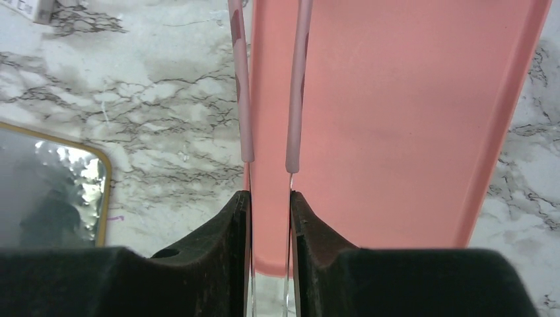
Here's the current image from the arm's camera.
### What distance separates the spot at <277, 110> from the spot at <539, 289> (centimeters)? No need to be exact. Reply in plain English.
Approximately 34 cm.

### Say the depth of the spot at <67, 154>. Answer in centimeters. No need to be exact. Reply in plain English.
The camera is 28 cm from the spot at <67, 154>.

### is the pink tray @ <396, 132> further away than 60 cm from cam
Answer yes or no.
No

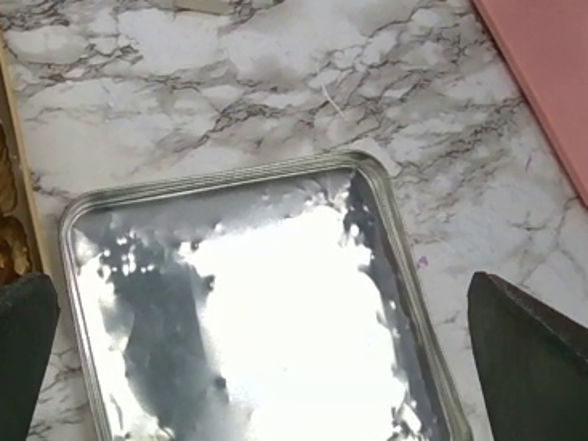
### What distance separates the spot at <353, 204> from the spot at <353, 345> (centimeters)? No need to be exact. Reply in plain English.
Approximately 8 cm.

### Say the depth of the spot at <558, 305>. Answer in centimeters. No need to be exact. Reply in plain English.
The camera is 44 cm from the spot at <558, 305>.

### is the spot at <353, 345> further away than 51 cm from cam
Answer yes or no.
No

